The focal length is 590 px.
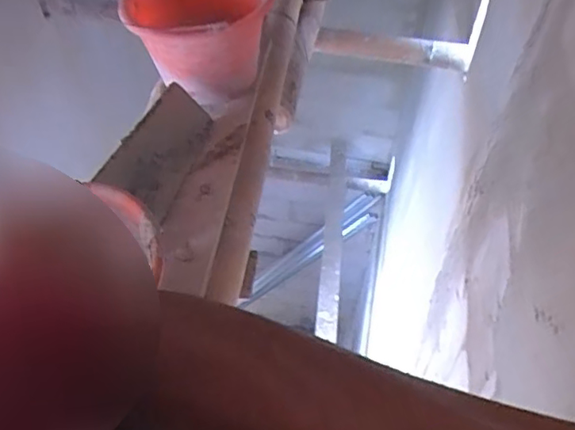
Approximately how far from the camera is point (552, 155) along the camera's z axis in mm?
687

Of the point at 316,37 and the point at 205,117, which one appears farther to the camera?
the point at 316,37

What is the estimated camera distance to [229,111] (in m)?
1.026

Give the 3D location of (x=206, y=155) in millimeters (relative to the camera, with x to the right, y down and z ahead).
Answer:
(-127, -93, 926)

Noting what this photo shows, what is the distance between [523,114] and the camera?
0.886m

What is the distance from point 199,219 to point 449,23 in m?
1.318

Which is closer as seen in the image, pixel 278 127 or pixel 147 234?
pixel 147 234

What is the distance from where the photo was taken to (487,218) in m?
0.963

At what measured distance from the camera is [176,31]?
86.6 centimetres

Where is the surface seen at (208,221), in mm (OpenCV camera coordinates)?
(-115, 9, 863)

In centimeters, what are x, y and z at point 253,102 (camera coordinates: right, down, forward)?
(-6.1, -19.9, 105.0)

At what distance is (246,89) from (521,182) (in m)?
0.493

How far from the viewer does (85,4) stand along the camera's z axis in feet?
6.066

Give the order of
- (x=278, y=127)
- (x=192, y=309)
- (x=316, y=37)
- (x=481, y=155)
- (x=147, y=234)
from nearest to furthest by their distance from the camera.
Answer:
(x=192, y=309) < (x=147, y=234) < (x=481, y=155) < (x=278, y=127) < (x=316, y=37)

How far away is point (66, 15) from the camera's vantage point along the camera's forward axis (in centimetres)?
191.9

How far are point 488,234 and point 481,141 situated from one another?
21.5 cm

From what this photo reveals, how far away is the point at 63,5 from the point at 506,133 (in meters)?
1.487

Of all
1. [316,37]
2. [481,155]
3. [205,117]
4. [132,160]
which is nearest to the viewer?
[132,160]

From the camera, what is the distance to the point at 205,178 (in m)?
0.903

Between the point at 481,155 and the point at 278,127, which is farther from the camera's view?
the point at 278,127

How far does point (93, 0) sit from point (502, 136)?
4.398ft

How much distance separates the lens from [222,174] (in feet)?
2.998

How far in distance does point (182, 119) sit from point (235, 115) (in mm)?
122
